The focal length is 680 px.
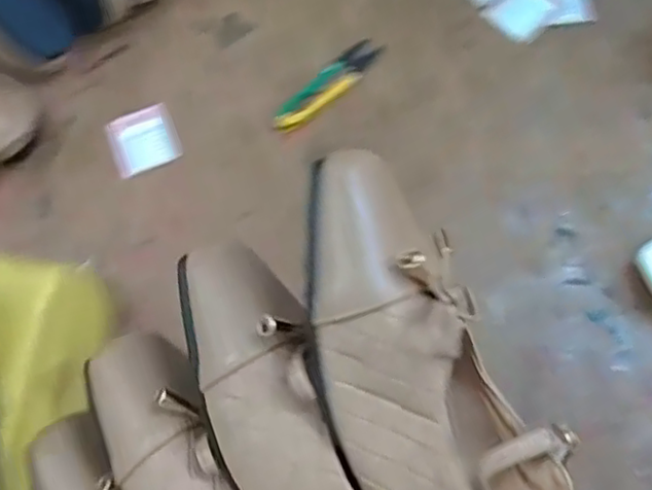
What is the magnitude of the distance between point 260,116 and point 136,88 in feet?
0.327

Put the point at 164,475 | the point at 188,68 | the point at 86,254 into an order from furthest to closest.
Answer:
the point at 188,68 > the point at 86,254 > the point at 164,475

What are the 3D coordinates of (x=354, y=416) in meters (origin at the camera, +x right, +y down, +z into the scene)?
(0.009, 0.057, 0.227)

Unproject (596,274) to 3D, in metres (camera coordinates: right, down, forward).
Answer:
(0.180, 0.019, 0.455)

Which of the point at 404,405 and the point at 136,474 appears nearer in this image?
the point at 404,405

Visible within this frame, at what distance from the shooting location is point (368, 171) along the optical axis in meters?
0.246

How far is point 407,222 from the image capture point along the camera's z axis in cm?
26.1

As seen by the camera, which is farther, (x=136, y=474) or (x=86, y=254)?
(x=86, y=254)

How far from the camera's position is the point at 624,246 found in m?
0.464

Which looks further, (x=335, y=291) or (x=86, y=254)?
(x=86, y=254)

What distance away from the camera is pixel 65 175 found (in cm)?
50.4

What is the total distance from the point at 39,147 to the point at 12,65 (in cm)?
6.5

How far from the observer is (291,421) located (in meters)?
0.235

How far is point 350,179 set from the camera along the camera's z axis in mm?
237

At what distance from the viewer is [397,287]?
0.748ft

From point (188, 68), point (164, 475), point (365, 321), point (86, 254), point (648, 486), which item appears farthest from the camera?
point (188, 68)

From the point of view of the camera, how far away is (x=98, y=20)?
527 millimetres

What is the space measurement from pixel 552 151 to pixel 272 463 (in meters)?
0.350

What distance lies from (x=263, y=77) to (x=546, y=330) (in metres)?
0.277

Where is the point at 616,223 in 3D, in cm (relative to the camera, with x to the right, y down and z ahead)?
(20.0, -1.5, 47.2)

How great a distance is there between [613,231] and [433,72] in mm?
172

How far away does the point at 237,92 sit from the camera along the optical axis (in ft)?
1.711

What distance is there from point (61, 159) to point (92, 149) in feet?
0.077
